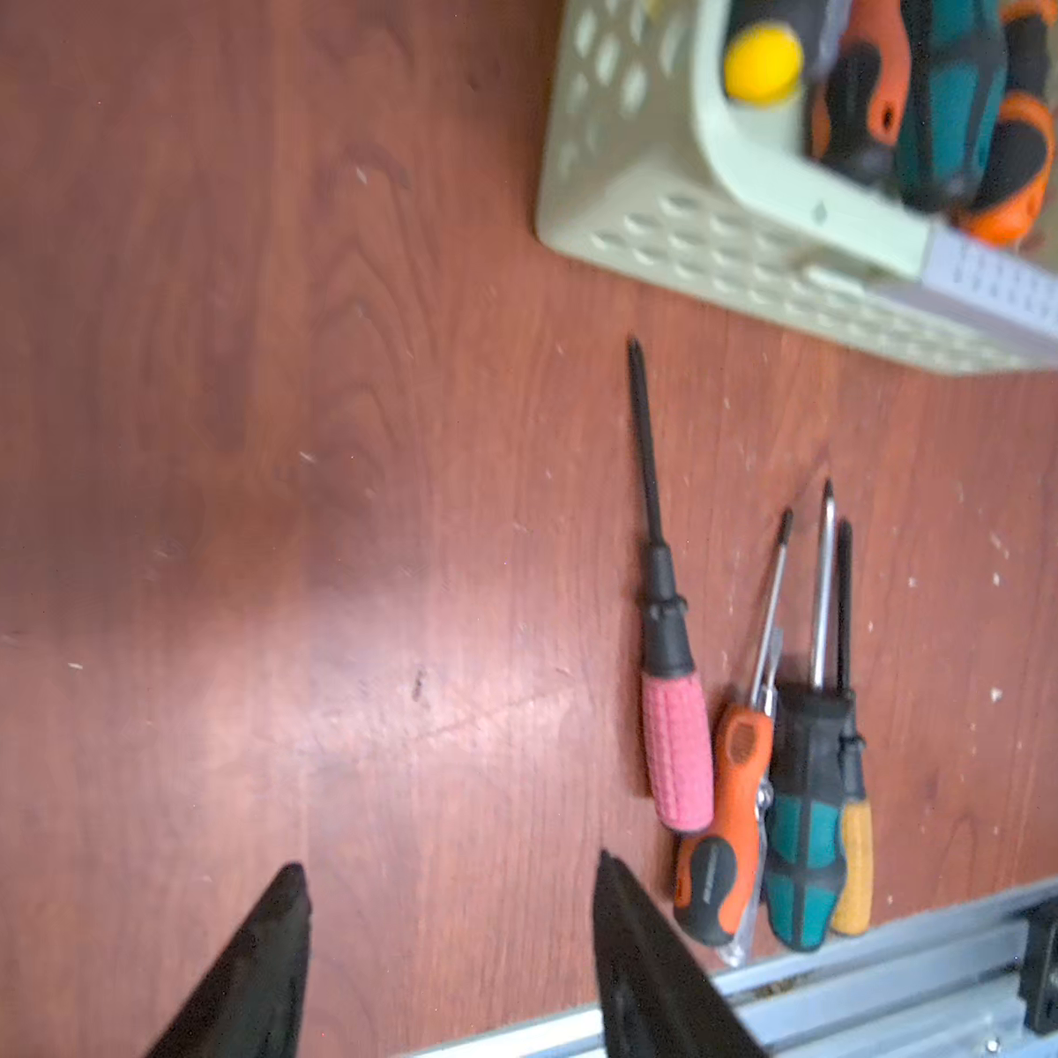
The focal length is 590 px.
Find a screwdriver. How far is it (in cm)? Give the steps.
Pixel: (673, 696)
Opposite edges: (638, 342), (686, 832)
Span in the image = sqrt((686 - 638)^2 + (832 - 342)^2) = 492 px
True span: about 16.1 cm
Distance from the camera = focal length * true span / span in the image = 590 * 16.1 / 492 = 19.3 cm
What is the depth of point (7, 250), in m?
0.145
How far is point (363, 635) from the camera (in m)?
0.185
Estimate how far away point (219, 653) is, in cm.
17.2
